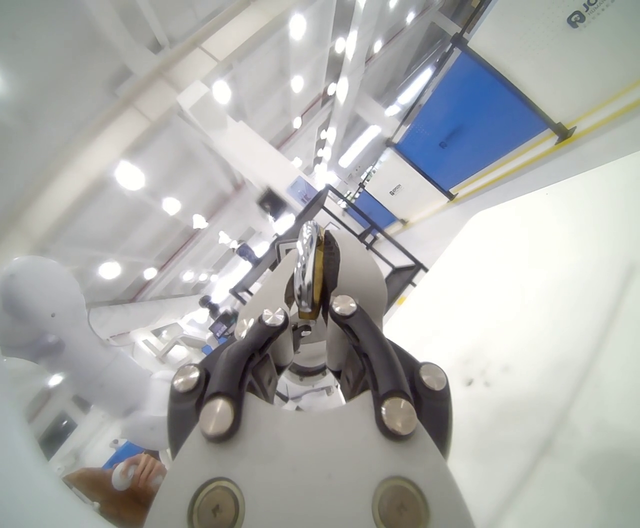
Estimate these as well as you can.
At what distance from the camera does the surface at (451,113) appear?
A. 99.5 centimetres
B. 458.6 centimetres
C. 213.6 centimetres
C
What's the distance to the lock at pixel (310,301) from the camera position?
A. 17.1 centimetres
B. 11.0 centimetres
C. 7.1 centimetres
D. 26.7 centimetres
B
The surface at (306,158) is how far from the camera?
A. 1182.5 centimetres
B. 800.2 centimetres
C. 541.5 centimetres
C
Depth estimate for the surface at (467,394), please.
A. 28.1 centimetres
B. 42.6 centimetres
A
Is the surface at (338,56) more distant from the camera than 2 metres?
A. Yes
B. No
A
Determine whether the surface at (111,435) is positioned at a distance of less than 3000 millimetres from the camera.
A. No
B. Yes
A
